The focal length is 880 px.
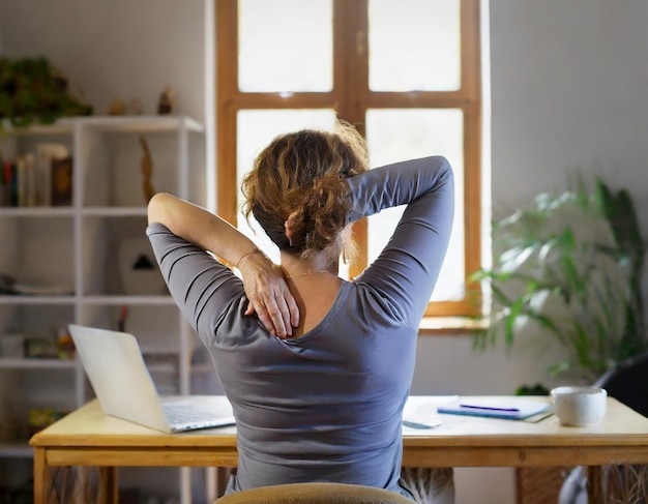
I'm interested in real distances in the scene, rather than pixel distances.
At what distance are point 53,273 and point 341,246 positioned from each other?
2.78m

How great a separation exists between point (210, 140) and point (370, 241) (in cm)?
89

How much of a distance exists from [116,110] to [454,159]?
5.19 ft

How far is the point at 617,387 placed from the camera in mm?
3102

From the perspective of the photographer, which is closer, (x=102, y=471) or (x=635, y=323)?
(x=102, y=471)

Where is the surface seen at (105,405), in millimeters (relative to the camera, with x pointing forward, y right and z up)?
(2215, -548, -384)

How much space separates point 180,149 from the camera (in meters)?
3.67

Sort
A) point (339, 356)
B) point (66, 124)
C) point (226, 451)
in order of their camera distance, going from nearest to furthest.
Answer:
point (339, 356)
point (226, 451)
point (66, 124)

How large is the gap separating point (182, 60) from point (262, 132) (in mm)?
509

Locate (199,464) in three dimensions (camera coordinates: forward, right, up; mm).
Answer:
(2020, -285, -485)

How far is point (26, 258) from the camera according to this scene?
4.11 meters

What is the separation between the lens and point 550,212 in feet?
12.9

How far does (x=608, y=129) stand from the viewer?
3.99 metres

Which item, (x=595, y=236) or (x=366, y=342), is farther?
(x=595, y=236)

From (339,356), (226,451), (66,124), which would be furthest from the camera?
(66,124)

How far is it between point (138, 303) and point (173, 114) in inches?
35.1

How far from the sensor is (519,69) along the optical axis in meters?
4.00

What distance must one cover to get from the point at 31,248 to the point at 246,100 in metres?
1.22

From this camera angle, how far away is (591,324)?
3.93 m

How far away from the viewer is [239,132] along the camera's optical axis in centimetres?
425

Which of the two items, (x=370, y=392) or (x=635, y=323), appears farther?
(x=635, y=323)

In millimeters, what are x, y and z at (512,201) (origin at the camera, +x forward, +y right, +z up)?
(3984, 851, 229)

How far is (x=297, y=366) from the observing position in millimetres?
1525
